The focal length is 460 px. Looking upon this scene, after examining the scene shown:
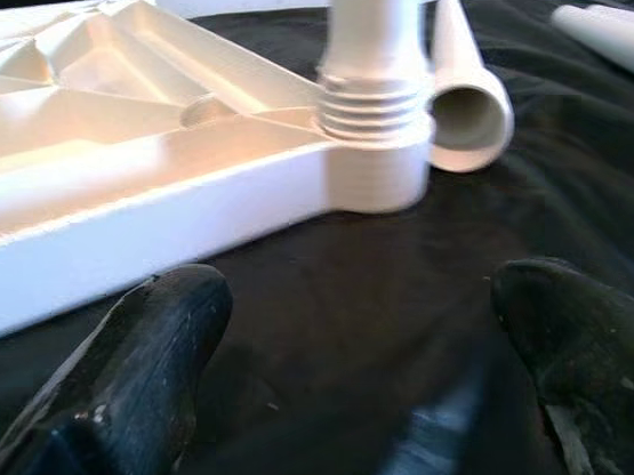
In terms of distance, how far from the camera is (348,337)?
0.132 metres

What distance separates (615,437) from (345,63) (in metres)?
0.130

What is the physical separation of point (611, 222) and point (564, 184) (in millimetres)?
30

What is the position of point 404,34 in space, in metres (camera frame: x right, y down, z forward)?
(0.030, -0.069, 0.157)

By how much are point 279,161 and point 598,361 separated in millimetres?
116

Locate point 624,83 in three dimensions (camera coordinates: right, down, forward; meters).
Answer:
(0.185, -0.092, 0.274)

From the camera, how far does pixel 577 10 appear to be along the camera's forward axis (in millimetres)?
363

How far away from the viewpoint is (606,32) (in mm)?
315

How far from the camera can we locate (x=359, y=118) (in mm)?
159

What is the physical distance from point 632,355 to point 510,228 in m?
0.110

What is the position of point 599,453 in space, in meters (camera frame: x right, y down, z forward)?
(0.041, 0.031, 0.066)

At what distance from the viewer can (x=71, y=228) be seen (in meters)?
0.136

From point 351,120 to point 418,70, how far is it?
0.033 meters

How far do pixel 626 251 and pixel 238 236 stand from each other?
0.131 m

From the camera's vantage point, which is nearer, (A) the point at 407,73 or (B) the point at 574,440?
(B) the point at 574,440

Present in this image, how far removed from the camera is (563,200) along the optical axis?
0.180m

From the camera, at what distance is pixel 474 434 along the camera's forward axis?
0.354 ft

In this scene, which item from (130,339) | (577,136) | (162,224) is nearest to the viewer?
(130,339)

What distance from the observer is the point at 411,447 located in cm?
10.7

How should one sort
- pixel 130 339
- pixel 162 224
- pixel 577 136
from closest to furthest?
1. pixel 130 339
2. pixel 162 224
3. pixel 577 136

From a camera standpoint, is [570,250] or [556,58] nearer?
[570,250]

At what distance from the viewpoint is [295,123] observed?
178 millimetres

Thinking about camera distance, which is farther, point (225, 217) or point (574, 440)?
point (225, 217)
